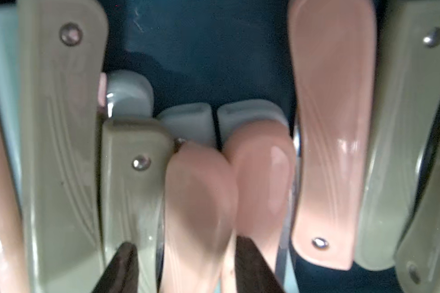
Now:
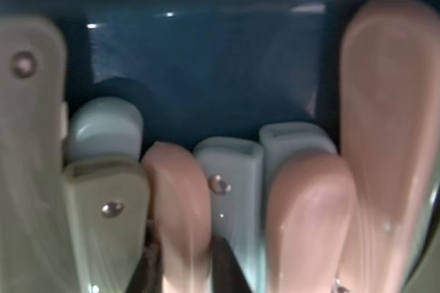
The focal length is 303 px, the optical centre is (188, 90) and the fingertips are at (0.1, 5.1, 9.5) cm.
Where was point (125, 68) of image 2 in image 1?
[133, 44]
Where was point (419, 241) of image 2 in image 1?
[409, 200]
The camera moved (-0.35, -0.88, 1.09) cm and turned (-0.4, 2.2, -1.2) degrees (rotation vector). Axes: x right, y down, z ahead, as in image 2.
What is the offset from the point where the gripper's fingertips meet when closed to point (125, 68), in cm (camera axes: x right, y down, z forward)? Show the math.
Match in image 1: (133, 44)
Lens distortion: small
With the camera's turn undone = (133, 44) rotated by (0.4, -2.2, 1.2) degrees = (122, 40)
Disparity in y = 40 − 68 = -28 px
Pixels from centre = 40 − 90 = -50 px
Depth = (focal length × move down − pixels from centre × move ahead) / disparity = (303 × (-0.88) − (-50) × 1.09) / (-28) = (-266.64 − (-54.5)) / (-28) = -212.14 / (-28) = 7.6 cm
Right of the camera = (x − centre x) × depth / focal length = (125 − 188) × 7.6 / 303 = -1.6 cm
Down from the camera = (y − centre y) × depth / focal length = (68 − 90) × 7.6 / 303 = -0.6 cm
From the fingertips = (right, down, depth) − fingertips = (-1.6, -0.6, 7.6) − (0.1, 5.1, 9.5) = (-1.7, -5.7, -1.9) cm
Would the fingertips close on that exact spot? no
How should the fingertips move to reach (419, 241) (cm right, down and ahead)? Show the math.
Match in image 1: (409, 200)
Lens distortion: small
With the camera's turn undone = (409, 200) rotated by (0.4, -2.2, 1.2) degrees = (389, 199)
Disparity in y = 199 − 241 = -42 px
Pixels from centre = 199 − 90 = 109 px
Depth = (focal length × move down − pixels from centre × move ahead) / disparity = (303 × (-0.88) − 109 × 1.09) / (-42) = (-266.64 − 118.81) / (-42) = -385.45 / (-42) = 9.2 cm
Right of the camera ≈ 7.0 cm
Down from the camera ≈ 4.3 cm
From the fingertips = (right, down, depth) − fingertips = (7.0, 4.3, 9.2) − (0.1, 5.1, 9.5) = (6.9, -0.8, -0.3) cm
Would the fingertips close on that exact spot? no
